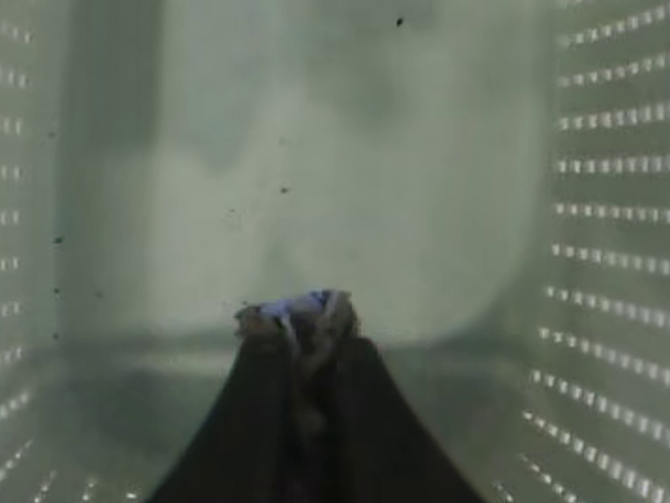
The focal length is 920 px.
Estimate how far from the lens the basket floor at (307,42) is. No need to be exact. Don't use digits.
two hundred thirty-five millimetres
What is the depth value of the point at (203,111)? No need to be exact. Don't use digits.
two hundred thirty-two millimetres
The basket floor at (307,42) and the point at (81,98): distance? No need to be exact. Don't use digits.
fifty-nine millimetres
Depth of the point at (94,51) from the viewer? No need to be exact. Don't use digits.
two hundred twenty-seven millimetres
